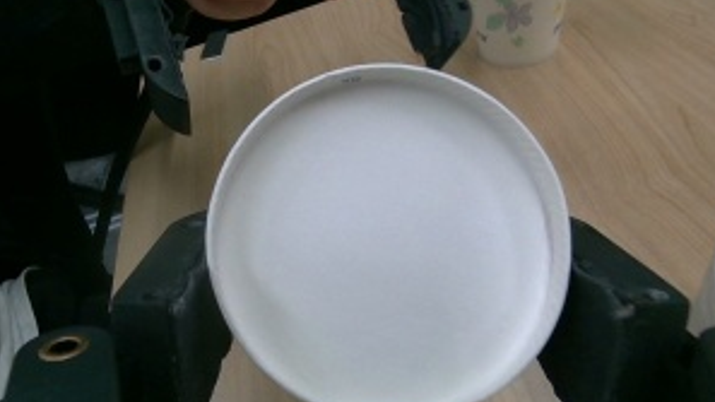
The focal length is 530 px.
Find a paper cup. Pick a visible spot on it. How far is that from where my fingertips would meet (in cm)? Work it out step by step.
Where the fingertips would meet: at (372, 249), depth ≈ 11.2 cm
Paper cup: at (386, 237), depth ≈ 7.6 cm
Forward = object depth − fingertip depth = 7.6 − 11.2 = -3.6 cm
Right of the fingertips ≈ -0.1 cm
Down from the fingertips ≈ -0.4 cm
Straight-line distance = √(forward² + right² + down²) = √((-3.6)² + (-0.1)² + (-0.4)²) = 3.6 cm
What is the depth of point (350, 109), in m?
0.078
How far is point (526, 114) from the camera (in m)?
0.326
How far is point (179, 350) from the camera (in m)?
0.068
